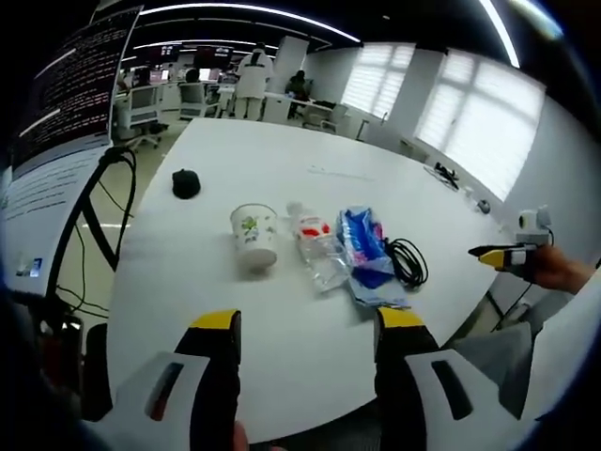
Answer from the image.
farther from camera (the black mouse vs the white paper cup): black mouse
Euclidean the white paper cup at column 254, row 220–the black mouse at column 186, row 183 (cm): 20.3
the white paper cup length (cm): 9.6
